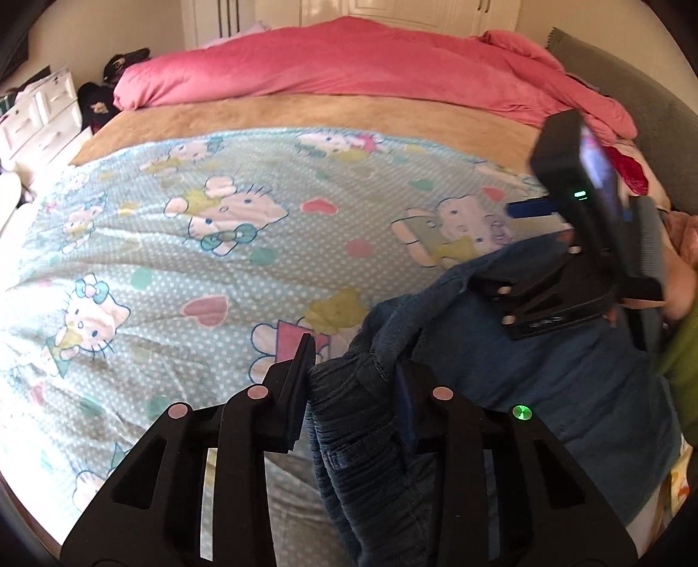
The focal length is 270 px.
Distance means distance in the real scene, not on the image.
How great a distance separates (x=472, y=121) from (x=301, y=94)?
13.78 inches

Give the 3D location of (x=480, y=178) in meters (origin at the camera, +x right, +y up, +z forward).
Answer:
(0.168, 0.128, 0.296)

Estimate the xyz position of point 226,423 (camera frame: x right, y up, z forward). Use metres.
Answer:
(-0.033, -0.040, 0.060)

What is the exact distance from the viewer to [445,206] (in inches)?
10.18

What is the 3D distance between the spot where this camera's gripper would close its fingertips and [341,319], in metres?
0.05

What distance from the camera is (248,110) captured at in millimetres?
386

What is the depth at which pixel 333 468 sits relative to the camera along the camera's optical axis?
0.334 ft

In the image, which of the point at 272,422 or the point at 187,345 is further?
the point at 187,345

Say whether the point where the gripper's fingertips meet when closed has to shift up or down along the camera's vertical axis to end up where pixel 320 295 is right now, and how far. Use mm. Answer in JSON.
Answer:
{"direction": "up", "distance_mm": 23}

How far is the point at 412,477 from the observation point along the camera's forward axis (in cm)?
10.5

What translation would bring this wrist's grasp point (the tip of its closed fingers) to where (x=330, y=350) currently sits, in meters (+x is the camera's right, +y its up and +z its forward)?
(-0.012, -0.012, 0.040)

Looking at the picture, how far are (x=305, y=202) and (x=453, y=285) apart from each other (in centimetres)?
15.6

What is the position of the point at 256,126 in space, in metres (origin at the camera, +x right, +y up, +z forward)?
(-0.138, 0.229, 0.342)

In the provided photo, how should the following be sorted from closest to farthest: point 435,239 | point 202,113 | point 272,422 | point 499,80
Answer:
point 272,422 < point 435,239 < point 202,113 < point 499,80

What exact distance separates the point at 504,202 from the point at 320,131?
10.23 inches

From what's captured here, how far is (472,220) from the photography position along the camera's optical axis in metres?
0.25

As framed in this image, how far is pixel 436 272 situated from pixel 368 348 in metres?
0.11

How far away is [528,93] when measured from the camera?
1.701 feet

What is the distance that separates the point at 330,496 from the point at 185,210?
0.27 meters

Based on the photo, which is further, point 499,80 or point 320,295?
point 499,80

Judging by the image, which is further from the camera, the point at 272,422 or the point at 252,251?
the point at 252,251

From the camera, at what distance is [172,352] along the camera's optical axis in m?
0.15

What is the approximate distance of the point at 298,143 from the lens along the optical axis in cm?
31.2

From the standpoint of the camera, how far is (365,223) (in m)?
0.24

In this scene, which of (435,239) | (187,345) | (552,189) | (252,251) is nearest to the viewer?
(552,189)

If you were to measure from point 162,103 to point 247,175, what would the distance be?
0.51 m

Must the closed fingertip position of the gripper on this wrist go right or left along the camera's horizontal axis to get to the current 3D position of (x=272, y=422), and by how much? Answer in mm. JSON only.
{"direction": "left", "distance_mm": 22}
